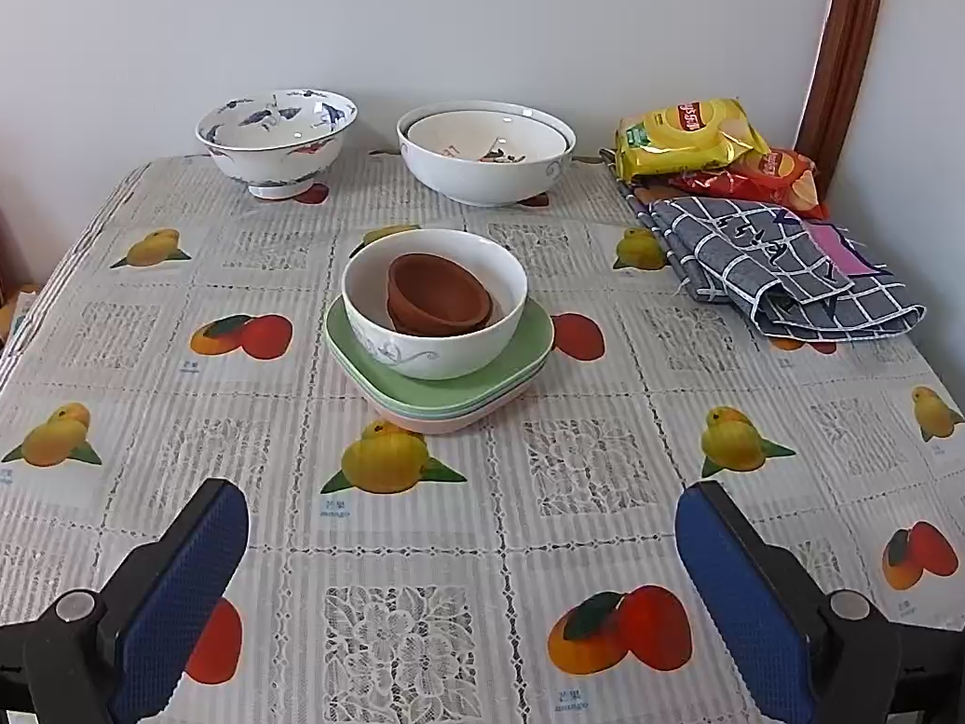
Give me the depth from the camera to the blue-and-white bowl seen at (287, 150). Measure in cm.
52.3 cm.

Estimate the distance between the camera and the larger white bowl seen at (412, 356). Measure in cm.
34.2 cm.

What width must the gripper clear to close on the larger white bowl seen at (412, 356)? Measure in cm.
11.9 cm.

